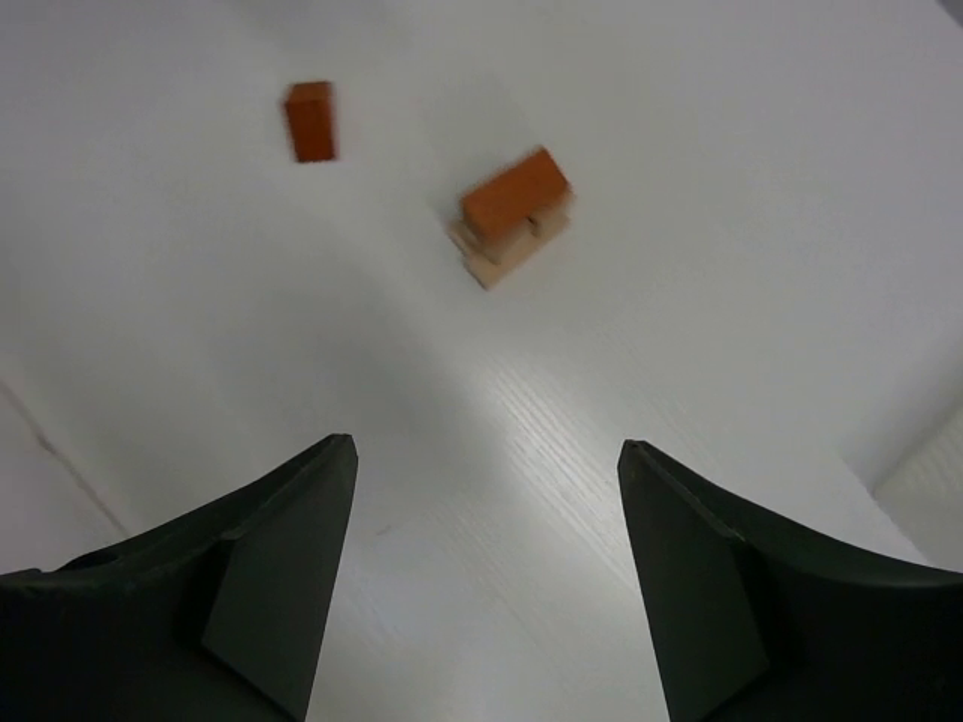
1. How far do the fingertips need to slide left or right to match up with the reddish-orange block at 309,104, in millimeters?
Close to 115 millimeters left.
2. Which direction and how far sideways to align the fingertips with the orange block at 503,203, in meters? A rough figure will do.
0.01 meters right, more or less.
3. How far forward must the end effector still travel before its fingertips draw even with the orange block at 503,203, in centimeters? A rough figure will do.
21 centimeters from the fingertips.
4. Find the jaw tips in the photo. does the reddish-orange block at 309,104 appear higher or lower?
The reddish-orange block at 309,104 is higher in the photo.
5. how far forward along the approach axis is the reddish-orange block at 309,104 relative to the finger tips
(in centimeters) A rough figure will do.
Estimated 30 centimeters.
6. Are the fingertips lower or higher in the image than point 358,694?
In the image, the fingertips appear higher than point 358,694.
